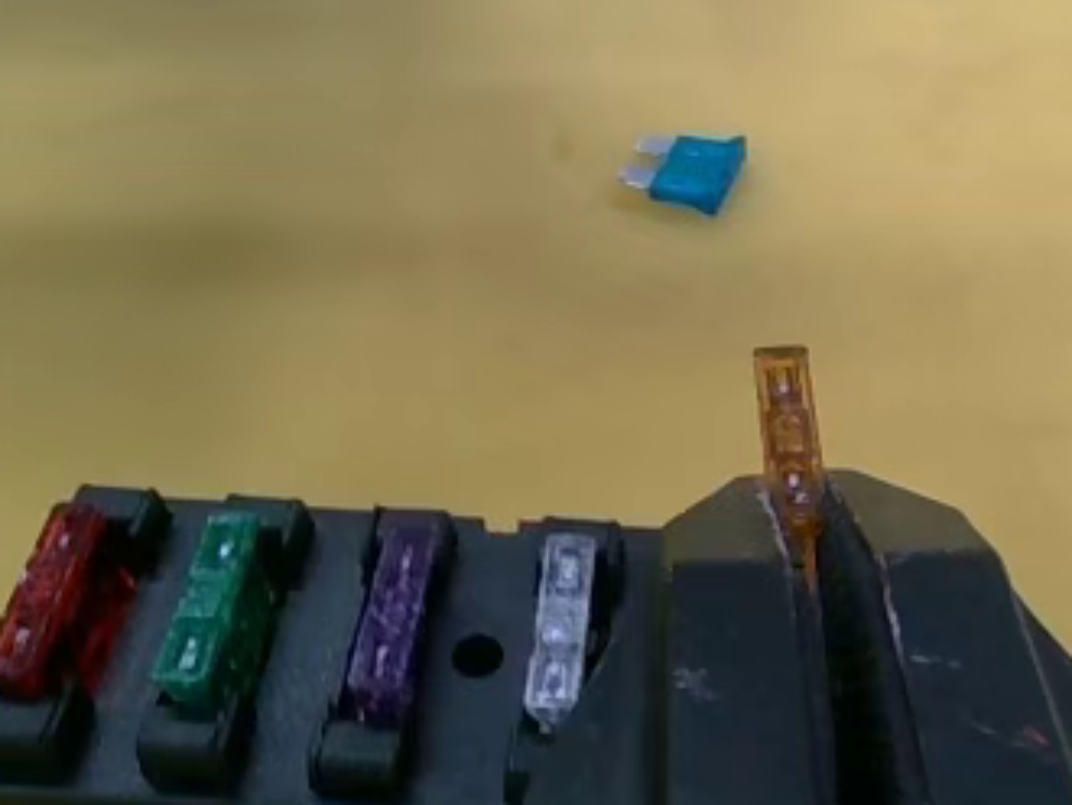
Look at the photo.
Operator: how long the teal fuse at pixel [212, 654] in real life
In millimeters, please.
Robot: 20
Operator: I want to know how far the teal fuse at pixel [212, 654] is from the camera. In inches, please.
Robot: 4.5
